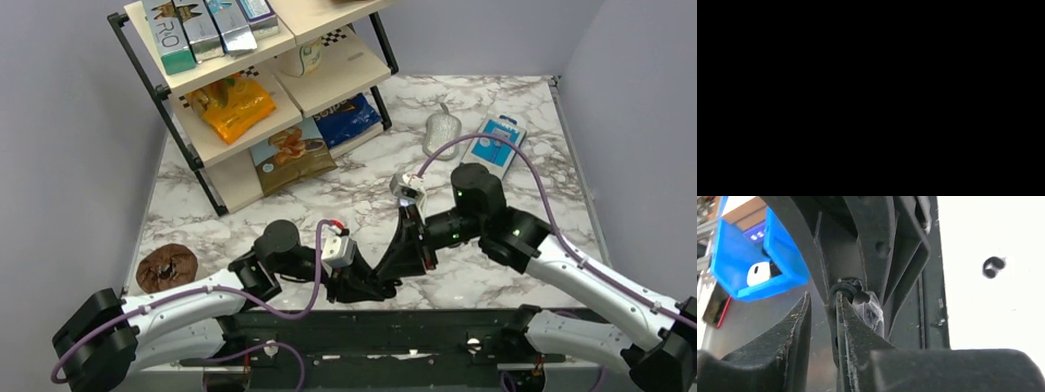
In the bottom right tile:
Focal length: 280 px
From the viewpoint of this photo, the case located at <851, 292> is 16.1 cm away.
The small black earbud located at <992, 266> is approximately 2.8 cm in width.
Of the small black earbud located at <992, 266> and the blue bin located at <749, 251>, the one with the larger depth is the blue bin.
